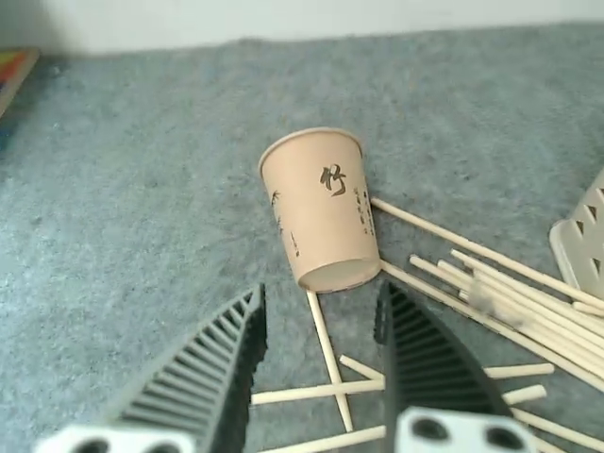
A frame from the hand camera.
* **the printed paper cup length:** 10.4 cm
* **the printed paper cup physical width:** 5.9 cm
